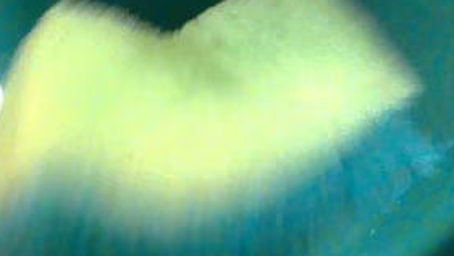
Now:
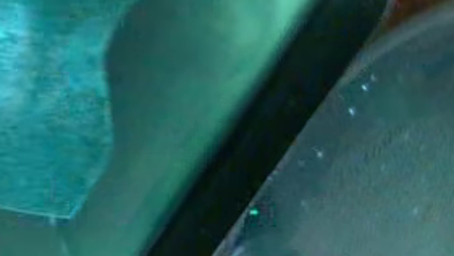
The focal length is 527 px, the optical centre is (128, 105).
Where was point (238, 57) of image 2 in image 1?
out of view
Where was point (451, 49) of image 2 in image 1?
out of view
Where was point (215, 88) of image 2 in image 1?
out of view
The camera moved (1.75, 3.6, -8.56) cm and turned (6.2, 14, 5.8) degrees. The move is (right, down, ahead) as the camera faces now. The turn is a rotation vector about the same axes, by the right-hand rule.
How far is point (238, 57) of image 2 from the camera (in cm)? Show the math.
In image 1: out of view, so can't triangulate
Estimated depth ~ 24.9 cm
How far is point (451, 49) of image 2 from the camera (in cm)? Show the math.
In image 1: out of view, so can't triangulate
Estimated depth ~ 29.4 cm
